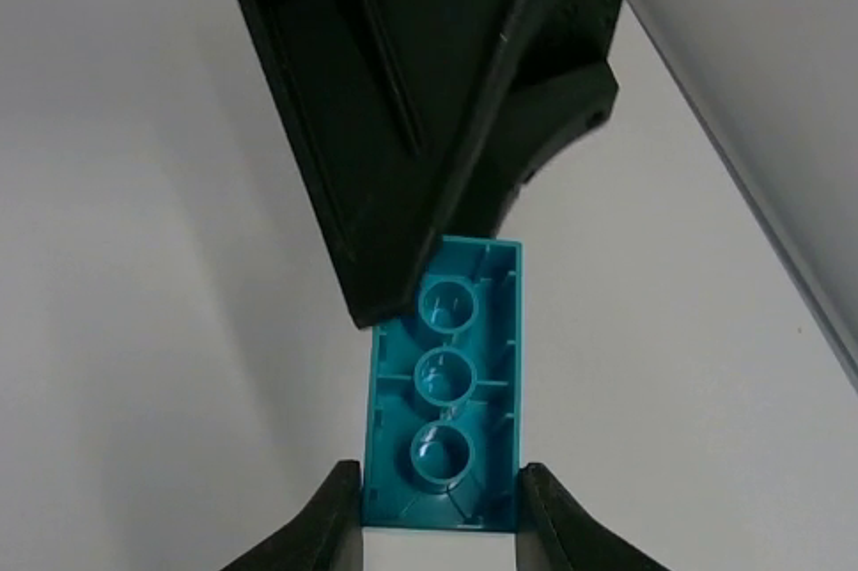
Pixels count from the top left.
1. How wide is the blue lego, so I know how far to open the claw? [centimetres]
About 3.1 centimetres.
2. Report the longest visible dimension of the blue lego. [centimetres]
About 6.3 centimetres.
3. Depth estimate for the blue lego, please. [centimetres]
About 15.0 centimetres.
